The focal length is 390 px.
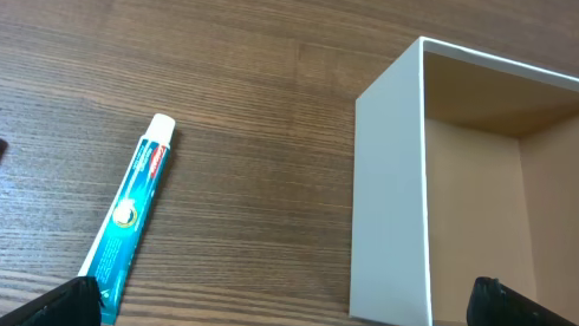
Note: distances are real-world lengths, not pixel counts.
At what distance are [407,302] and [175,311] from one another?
15.3 cm

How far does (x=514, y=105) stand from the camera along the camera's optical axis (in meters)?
0.327

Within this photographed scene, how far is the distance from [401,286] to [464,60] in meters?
0.164

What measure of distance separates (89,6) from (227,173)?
178 millimetres

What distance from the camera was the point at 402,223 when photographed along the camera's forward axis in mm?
237

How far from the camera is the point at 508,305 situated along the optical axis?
7.9 centimetres

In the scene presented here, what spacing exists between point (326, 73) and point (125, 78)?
0.563 feet

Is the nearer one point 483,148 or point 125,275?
point 125,275

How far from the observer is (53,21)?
29.6 centimetres

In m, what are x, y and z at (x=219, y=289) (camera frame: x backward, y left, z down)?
(-0.273, 0.050, 0.090)

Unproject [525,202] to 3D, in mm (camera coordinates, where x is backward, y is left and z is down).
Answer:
(-370, -228, 38)

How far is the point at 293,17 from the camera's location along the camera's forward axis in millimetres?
360

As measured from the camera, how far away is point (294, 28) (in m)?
0.356

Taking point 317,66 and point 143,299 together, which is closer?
point 143,299

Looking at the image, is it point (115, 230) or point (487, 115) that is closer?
point (115, 230)

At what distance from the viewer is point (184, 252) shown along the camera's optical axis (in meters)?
0.274

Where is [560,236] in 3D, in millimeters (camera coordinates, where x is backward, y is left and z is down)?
(-331, -235, 64)

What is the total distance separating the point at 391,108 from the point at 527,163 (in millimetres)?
191

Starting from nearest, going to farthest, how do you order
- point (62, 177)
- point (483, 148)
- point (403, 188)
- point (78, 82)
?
1. point (403, 188)
2. point (62, 177)
3. point (78, 82)
4. point (483, 148)

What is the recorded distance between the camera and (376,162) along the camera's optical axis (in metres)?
0.287

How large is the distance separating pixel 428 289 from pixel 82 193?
23.2 centimetres

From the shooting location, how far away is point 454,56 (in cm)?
26.9

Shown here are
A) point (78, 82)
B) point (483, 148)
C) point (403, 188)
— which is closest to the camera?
point (403, 188)
